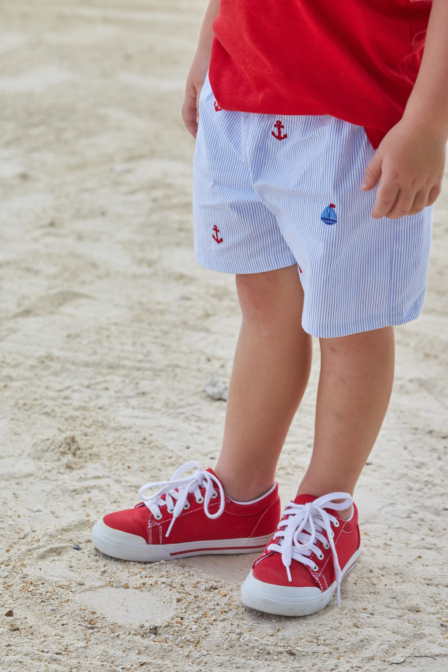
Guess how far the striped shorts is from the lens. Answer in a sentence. From the viewpoint of this photo, the striped shorts are 82.4 cm away.
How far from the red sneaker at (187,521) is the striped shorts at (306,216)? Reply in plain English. Straight-line distance, the striped shorts at (306,216) to the red sneaker at (187,521): 30.6 cm.
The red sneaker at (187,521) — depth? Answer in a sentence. Measured from the camera, the red sneaker at (187,521) is 95.4 cm away.
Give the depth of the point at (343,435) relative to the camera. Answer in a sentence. Along the camera's viewing axis, the point at (343,435) is 89.4 cm out.
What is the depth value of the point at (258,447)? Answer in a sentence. The depth of the point at (258,447) is 94.9 cm.
